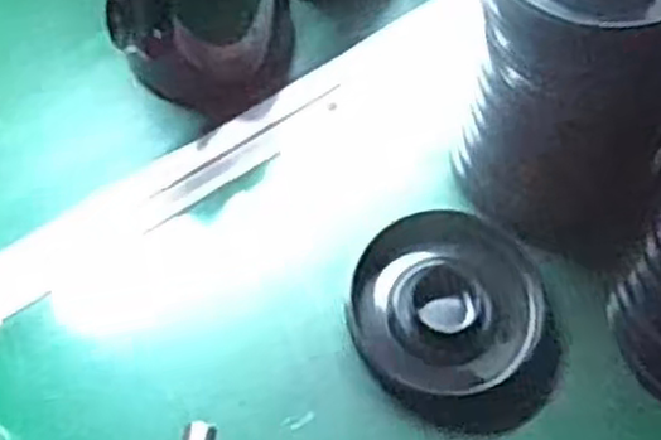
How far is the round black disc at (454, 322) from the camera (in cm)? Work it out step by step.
Endpoints: (454, 210), (454, 434)
Actual span ≈ 14.1 cm
Apparent span = 434 - 210 = 224 px
Focal length ≈ 960 px
Distance from the camera = focal length · actual span / apparent span = 960 · 14.1 / 224 = 60.4 cm
